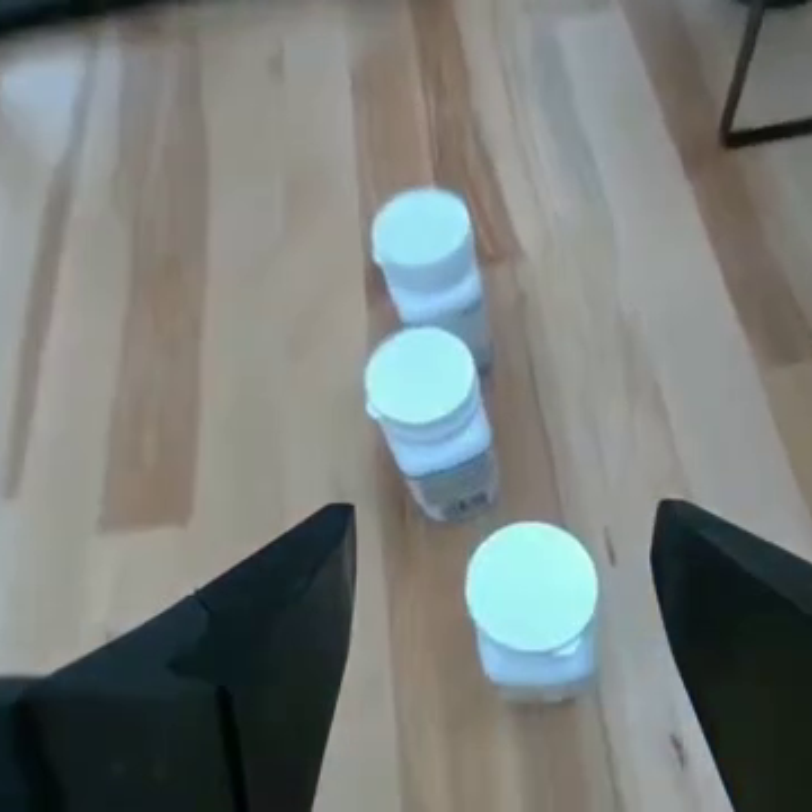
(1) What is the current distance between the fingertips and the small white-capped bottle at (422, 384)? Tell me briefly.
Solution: Estimated at 6.0 inches.
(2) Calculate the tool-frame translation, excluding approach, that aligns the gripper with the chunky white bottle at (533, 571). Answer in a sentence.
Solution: Move 0.7 inches right and 2.6 inches down.
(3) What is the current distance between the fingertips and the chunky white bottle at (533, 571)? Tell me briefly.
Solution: Estimated at 4.5 inches.
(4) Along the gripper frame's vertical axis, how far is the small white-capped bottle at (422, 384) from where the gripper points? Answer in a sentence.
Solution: Move 1.0 inches down.
